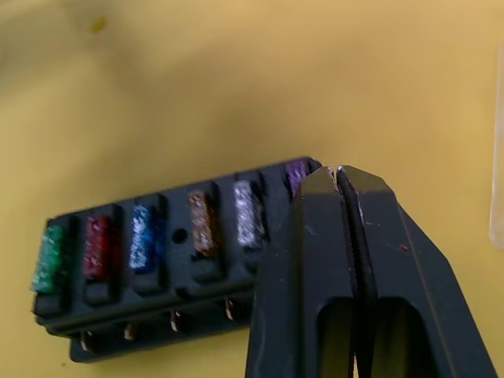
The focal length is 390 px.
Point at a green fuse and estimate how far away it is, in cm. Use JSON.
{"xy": [50, 275], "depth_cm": 11.2}
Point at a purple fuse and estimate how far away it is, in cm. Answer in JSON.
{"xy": [295, 168], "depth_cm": 12.5}
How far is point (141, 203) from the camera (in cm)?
12.3
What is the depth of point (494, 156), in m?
0.142
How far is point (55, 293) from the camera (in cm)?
11.2
